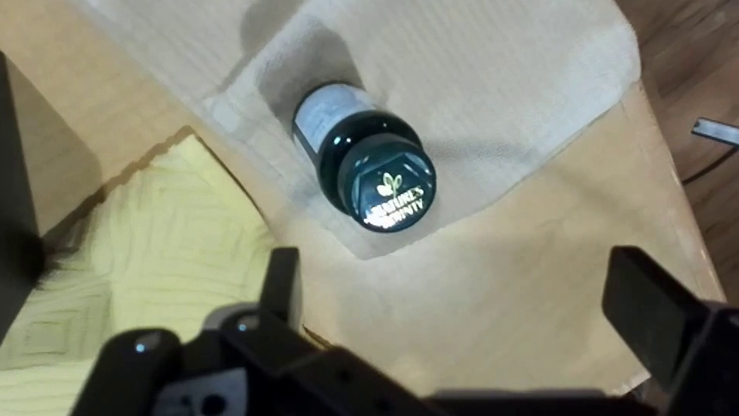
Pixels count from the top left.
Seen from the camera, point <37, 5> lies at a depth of 26.9 cm.
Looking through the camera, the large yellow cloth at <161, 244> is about 31.9 cm away.
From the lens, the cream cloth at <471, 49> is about 32.5 cm away.
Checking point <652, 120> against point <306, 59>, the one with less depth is point <306, 59>.
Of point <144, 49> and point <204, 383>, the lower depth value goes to point <204, 383>.
